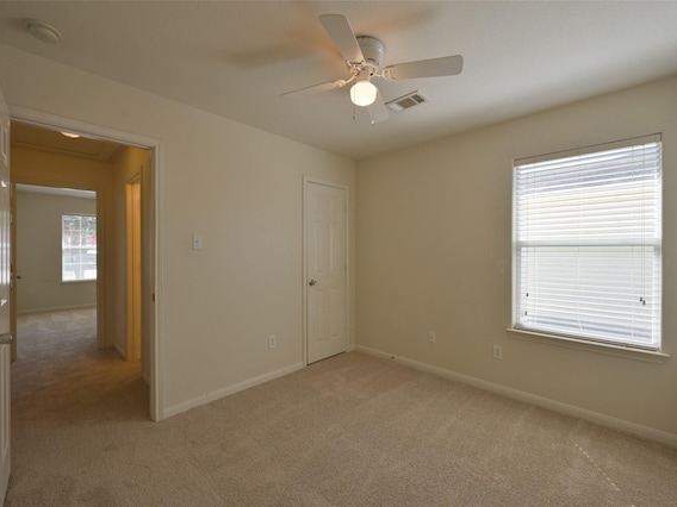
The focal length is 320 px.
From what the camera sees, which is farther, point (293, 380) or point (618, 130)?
point (293, 380)

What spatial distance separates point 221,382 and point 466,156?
3.16 meters

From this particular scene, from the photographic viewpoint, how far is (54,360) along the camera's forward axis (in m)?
3.80

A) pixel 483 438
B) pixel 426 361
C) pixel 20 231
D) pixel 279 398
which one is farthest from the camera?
pixel 20 231

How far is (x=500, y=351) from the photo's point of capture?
293cm

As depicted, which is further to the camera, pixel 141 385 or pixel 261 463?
pixel 141 385

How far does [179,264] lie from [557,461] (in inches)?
118

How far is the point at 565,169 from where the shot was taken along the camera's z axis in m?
2.58

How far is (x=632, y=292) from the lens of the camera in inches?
90.1

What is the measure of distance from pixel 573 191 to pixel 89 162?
214 inches

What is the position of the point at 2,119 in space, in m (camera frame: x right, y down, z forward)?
(-1.75, -0.70, 1.67)

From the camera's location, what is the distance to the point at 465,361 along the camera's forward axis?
3.16m

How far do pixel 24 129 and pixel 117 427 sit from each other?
3.13 m

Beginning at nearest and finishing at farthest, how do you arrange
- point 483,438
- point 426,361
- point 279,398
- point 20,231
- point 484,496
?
1. point 484,496
2. point 483,438
3. point 279,398
4. point 426,361
5. point 20,231

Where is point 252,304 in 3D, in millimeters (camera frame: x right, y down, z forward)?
(-843, 496, 3117)

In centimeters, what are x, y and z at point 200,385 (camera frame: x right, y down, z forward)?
(-118, 113, 273)

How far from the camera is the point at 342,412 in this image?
260cm

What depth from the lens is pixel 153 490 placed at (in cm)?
176

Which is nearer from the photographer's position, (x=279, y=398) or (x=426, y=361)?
(x=279, y=398)

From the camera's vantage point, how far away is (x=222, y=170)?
2874 millimetres

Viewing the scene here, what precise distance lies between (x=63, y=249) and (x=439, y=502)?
8824 millimetres

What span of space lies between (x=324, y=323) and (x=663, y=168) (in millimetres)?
3272

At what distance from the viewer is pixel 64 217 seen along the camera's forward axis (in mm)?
7208
